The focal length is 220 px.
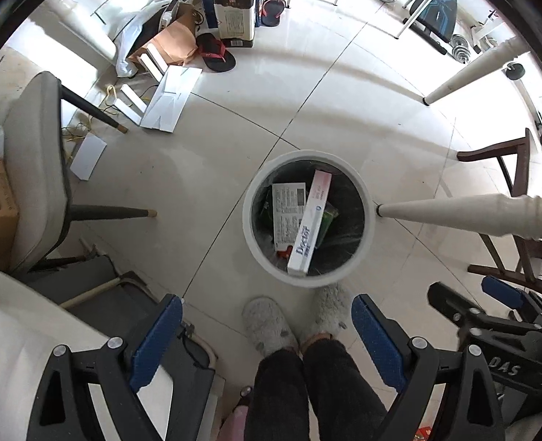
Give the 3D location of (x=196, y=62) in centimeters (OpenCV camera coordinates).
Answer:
(-25.5, -55.9, 60.8)

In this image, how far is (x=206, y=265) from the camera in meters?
0.620

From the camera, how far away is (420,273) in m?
0.663

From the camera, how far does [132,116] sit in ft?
1.739

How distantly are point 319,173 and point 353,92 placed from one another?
0.458 metres

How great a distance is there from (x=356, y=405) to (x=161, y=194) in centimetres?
71.3

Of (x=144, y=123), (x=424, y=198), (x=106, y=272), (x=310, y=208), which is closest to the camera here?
(x=310, y=208)

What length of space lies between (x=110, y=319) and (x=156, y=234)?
29.1 centimetres

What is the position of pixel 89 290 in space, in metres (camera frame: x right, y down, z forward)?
(-0.455, 0.168, 0.401)

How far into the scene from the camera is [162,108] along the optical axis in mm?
576

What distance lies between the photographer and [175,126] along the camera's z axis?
609mm

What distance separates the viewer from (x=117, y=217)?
40.7 cm

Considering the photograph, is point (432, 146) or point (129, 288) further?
point (432, 146)

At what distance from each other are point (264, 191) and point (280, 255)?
14.4 cm

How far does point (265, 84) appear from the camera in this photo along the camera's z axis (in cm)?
62.5

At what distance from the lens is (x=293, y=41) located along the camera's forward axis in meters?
0.629

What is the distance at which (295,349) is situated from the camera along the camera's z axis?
555 millimetres

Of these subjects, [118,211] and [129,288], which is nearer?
[118,211]

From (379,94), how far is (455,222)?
55.9cm

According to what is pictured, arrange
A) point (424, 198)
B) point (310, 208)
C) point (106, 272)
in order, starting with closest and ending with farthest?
point (310, 208), point (106, 272), point (424, 198)

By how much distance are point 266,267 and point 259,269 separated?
0.870ft

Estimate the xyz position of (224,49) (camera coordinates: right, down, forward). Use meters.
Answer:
(-0.150, -0.578, 0.577)
